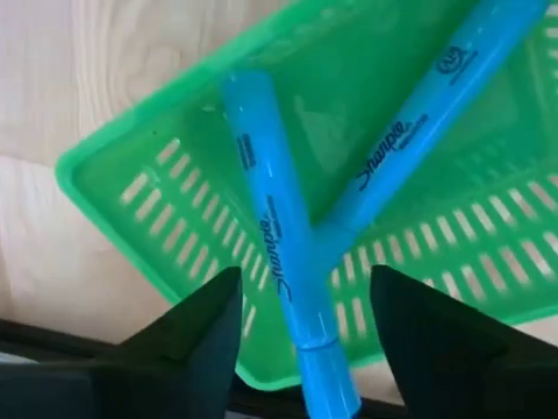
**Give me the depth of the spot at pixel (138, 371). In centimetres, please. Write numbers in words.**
four centimetres

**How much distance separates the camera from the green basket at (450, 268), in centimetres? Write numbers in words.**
fourteen centimetres

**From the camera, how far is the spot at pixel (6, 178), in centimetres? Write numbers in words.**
seventeen centimetres

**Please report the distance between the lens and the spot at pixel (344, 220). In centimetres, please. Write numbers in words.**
fourteen centimetres

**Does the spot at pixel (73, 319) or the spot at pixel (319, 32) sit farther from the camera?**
the spot at pixel (73, 319)

